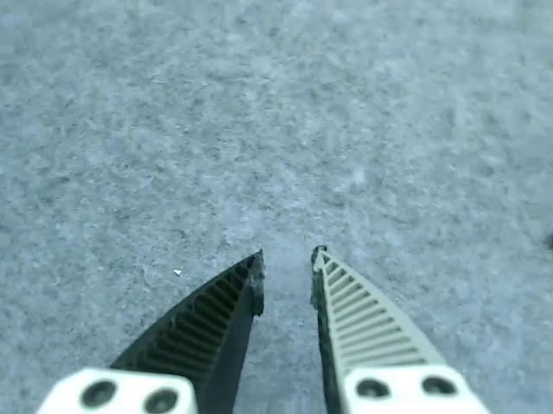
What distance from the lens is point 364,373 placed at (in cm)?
7.5

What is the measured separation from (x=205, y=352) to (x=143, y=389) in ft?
0.064

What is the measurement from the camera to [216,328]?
98mm

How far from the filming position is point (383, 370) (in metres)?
0.076

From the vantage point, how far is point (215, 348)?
0.301 ft

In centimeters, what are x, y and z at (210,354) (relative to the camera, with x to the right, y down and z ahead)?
(-1.6, 3.3, 8.9)

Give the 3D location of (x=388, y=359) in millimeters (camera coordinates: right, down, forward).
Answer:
(23, 32, 83)

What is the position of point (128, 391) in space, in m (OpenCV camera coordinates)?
(-0.028, 0.033, 0.072)

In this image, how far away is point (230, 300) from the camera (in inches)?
4.22

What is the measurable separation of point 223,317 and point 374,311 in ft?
0.126

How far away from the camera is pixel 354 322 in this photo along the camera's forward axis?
0.095 m

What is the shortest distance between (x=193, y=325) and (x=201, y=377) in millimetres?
17

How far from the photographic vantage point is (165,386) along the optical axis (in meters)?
0.073

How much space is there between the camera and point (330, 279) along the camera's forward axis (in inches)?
4.42

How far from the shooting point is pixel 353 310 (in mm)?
99
